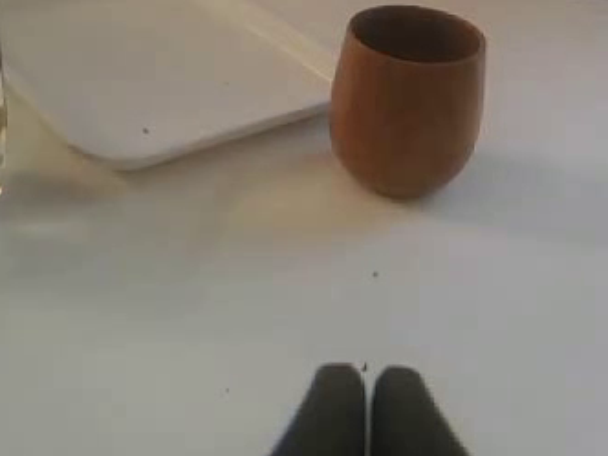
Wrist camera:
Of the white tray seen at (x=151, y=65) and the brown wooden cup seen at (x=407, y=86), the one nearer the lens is the brown wooden cup.
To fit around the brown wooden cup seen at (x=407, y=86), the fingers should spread 7.1 cm.
